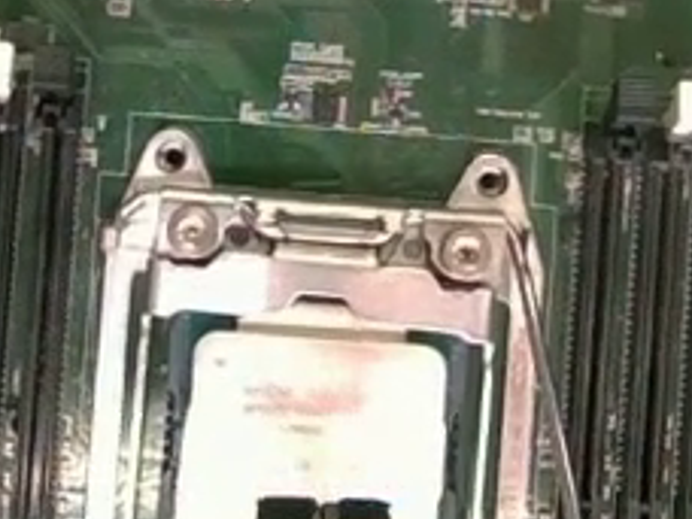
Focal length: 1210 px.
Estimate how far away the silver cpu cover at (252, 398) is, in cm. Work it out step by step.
Physical size ≈ 7.5 cm
Edge pixels: (97, 388), (536, 419)
Apparent size = √((536 − 97)² + (419 − 388)²) = 440 px
Depth = focal length × physical size ÷ apparent size = 1210 × 7.5 ÷ 440 = 20.6 cm
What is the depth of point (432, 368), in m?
0.201
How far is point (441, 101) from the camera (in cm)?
21.1
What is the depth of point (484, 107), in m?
0.211
